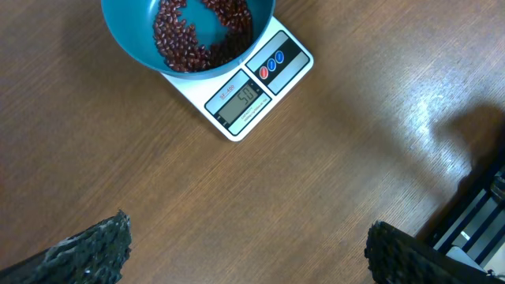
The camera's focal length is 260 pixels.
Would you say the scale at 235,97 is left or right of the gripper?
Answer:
Left.
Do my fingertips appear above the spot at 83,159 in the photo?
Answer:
No.
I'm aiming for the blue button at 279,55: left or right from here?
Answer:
Right.
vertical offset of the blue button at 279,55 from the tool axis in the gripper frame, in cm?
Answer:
Up by 2.8 cm.
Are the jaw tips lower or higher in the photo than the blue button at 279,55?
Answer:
Lower.
